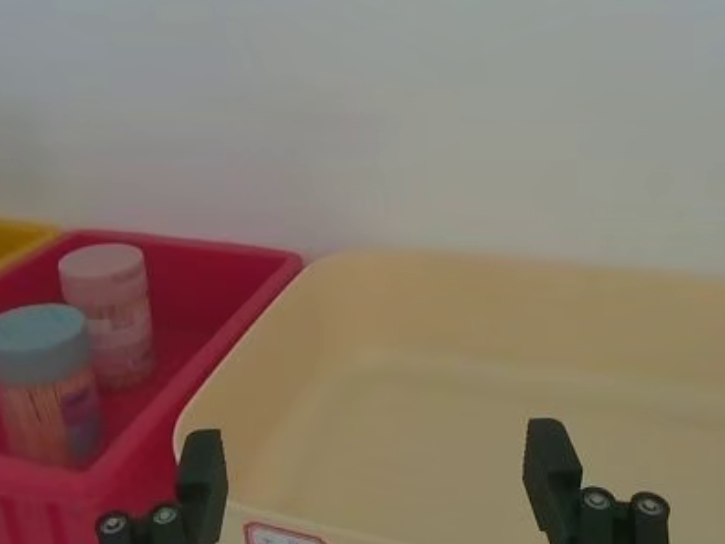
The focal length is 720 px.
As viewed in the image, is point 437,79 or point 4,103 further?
point 4,103

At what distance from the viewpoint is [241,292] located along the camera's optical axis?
479 mm

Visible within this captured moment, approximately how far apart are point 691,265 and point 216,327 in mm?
305

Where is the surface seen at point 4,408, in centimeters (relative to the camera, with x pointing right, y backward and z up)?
(-17.5, -34.3, -6.6)

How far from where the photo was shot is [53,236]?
49.9 cm

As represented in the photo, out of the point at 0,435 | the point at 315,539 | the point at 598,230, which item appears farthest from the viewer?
the point at 598,230

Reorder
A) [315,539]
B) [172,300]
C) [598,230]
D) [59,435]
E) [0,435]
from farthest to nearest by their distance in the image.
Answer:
1. [172,300]
2. [598,230]
3. [0,435]
4. [59,435]
5. [315,539]

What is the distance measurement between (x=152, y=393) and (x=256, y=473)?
109 mm

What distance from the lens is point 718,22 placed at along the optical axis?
37.4 cm

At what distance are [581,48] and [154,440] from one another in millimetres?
299

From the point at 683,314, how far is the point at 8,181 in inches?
18.47

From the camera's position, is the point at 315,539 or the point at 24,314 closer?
the point at 315,539

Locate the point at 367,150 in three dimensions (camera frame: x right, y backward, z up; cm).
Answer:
(0.3, -45.0, 7.5)

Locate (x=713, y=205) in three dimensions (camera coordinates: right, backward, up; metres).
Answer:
(0.199, -0.411, 0.038)

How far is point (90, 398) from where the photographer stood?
361mm

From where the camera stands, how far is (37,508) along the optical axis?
0.906ft

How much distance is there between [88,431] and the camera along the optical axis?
363mm

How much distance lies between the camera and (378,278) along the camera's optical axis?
1.515ft

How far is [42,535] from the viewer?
28.6cm

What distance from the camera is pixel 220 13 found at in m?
0.436

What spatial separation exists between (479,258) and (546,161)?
0.071m

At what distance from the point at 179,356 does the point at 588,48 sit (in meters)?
0.312

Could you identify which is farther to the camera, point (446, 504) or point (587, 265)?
point (587, 265)
